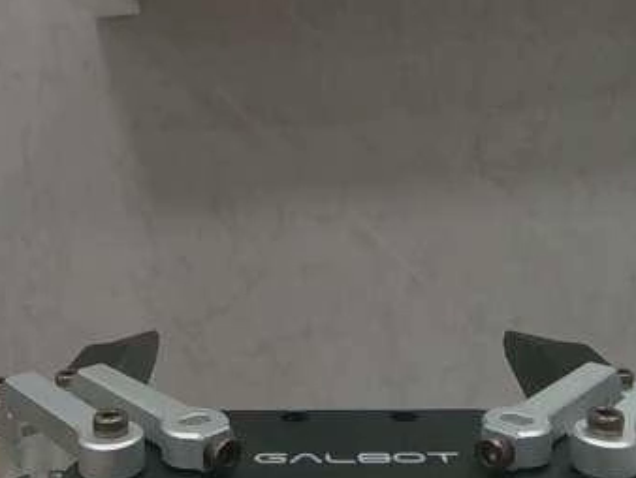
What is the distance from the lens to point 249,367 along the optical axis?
1.610 ft

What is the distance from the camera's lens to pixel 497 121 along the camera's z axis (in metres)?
0.468

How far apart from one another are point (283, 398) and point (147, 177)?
0.553 ft

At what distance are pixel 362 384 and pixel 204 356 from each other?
0.104 m

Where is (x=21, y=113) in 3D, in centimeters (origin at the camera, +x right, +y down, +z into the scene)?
(-19.5, -8.2, 47.5)

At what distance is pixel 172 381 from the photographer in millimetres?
493

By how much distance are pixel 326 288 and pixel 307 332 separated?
3.1 centimetres

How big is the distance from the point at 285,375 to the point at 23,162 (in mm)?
221

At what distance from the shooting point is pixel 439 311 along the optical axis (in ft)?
1.586

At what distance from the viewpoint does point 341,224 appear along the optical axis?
0.478 m

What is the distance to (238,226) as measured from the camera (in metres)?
0.480

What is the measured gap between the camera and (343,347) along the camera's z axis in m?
0.488

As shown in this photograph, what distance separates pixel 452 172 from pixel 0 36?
307 millimetres

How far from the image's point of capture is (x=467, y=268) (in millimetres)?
480

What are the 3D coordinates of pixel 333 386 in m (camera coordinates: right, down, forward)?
(0.010, 0.095, 0.491)

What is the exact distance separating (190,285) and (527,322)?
21.8 centimetres

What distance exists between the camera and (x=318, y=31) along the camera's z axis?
1.520 feet

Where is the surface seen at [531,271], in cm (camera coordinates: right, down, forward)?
(13.6, 2.0, 47.9)
